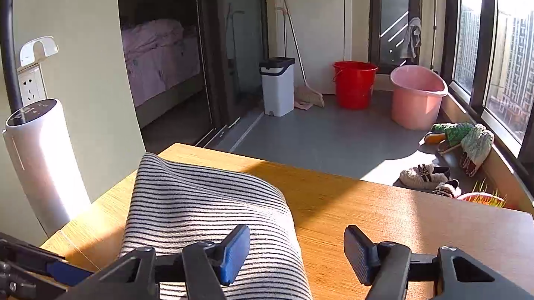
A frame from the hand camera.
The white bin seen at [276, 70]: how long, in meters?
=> 0.409
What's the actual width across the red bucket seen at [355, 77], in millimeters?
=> 274
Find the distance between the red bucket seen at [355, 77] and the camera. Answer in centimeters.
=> 187.7
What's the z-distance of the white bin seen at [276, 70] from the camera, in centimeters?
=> 173.4
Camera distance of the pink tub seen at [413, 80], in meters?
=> 1.866
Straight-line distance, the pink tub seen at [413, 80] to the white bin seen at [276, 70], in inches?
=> 39.4
